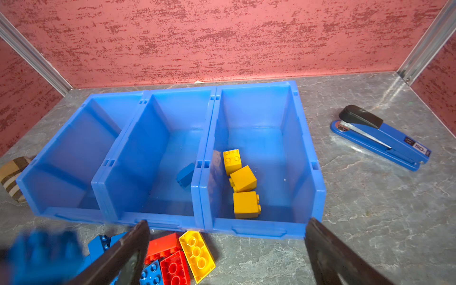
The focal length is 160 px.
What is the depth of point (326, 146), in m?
0.341
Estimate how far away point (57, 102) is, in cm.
64.9
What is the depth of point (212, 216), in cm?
22.8
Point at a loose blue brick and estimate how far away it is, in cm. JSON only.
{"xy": [184, 175], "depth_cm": 30.7}
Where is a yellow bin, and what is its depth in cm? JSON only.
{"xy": [318, 187], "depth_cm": 18.6}
